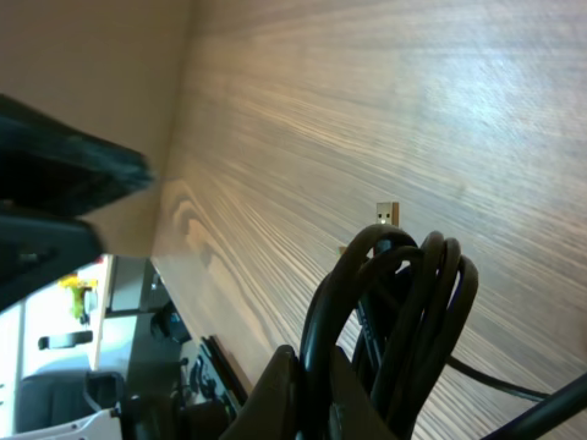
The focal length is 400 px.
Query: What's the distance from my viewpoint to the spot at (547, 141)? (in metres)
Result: 0.239 m.
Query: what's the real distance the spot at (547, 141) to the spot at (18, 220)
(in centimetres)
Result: 27.5 cm.
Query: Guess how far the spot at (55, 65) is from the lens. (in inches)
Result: 29.3 in.
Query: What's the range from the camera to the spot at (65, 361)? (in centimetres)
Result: 250.7 cm.
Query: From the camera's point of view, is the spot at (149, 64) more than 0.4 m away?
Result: Yep.
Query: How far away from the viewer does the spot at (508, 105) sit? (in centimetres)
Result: 26.1 cm.
